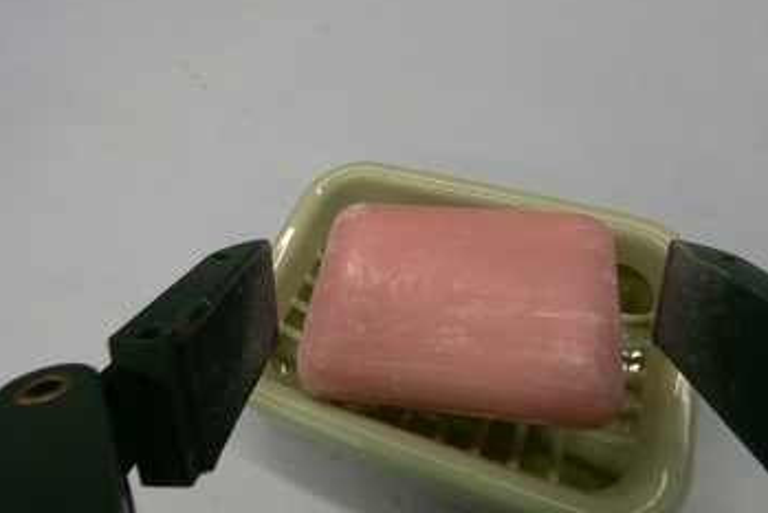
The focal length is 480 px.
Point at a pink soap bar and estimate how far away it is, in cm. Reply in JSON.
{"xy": [463, 324], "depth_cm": 11.1}
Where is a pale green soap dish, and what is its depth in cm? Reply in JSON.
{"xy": [509, 465], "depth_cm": 11.1}
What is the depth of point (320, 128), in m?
0.219
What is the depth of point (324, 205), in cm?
15.6
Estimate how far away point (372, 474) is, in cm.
13.9
